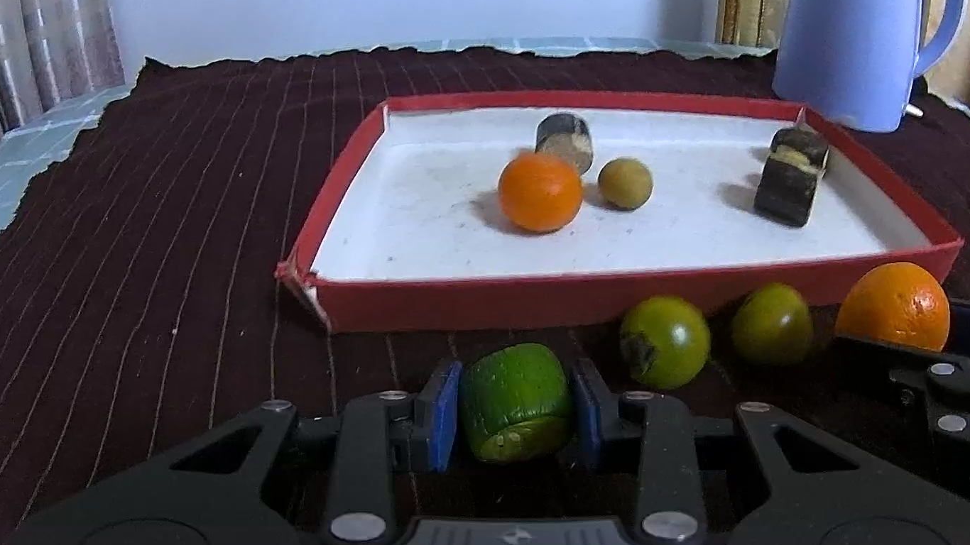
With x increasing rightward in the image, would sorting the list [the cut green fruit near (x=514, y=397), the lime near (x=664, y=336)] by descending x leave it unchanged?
no
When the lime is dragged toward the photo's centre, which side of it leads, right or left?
left
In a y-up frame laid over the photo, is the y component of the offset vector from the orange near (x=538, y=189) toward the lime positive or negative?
negative
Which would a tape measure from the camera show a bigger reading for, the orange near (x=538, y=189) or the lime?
the orange
